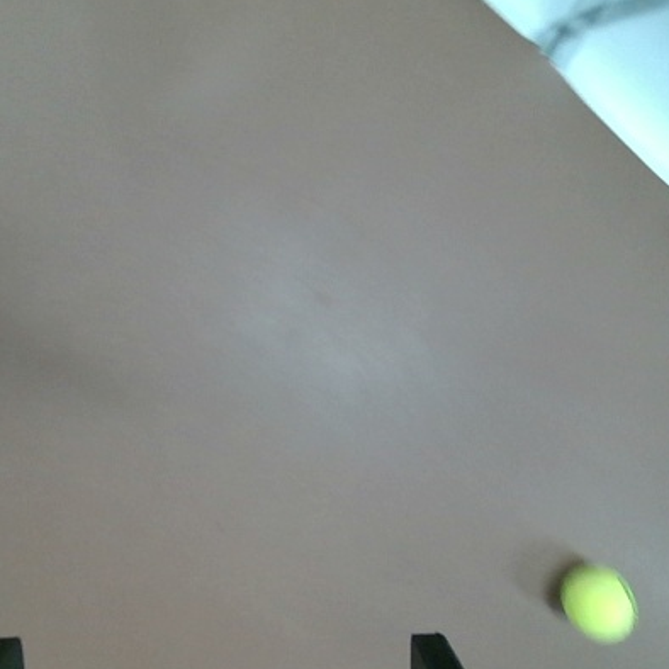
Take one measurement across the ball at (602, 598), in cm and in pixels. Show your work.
Actual size: about 6.6 cm
Edge pixels: (575, 626), (622, 579)
Size in the image = sqrt((622 - 575)^2 + (626 - 579)^2) = 66 px
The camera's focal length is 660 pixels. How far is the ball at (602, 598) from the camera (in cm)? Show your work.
Distance from the camera = focal length * actual size / size in the image = 660 * 6.6 / 66 = 66.0 cm
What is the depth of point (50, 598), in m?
0.59
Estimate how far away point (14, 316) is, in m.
0.53
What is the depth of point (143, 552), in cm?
59.5
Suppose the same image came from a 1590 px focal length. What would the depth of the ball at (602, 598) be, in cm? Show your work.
Distance from the camera = focal length * actual size / size in the image = 1590 * 6.6 / 66 = 159.0 cm
